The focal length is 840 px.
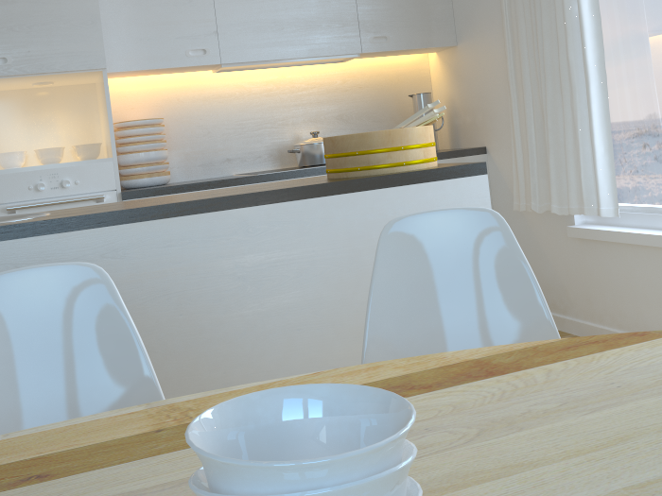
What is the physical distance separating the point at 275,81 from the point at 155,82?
69cm

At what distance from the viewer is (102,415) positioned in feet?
3.91

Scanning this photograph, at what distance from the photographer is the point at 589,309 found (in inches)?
158

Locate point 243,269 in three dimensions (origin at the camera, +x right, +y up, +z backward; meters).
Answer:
(-0.25, -0.06, -2.41)

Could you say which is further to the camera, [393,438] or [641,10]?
[641,10]

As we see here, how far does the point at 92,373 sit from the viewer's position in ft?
5.18

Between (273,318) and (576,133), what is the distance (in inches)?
74.1

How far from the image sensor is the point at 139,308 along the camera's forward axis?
233cm

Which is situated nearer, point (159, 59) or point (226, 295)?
point (226, 295)

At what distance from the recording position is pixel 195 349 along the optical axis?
239 cm

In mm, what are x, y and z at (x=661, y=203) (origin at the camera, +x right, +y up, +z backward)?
(1404, 188, -3536)

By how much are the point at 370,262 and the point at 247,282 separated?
380 millimetres

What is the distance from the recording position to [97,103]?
4.51 m

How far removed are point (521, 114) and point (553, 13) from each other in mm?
584

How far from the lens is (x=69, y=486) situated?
37.2 inches

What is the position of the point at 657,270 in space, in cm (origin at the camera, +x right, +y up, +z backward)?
(136, -9, -350)

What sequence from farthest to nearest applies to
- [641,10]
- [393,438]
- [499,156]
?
[499,156] > [641,10] > [393,438]

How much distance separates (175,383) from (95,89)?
8.54 feet

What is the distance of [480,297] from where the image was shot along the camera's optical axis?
1738 mm

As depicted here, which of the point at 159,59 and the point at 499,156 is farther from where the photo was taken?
the point at 499,156

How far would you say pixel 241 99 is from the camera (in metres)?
4.78

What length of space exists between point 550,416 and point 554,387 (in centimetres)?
10

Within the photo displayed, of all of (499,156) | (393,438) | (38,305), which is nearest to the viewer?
(393,438)
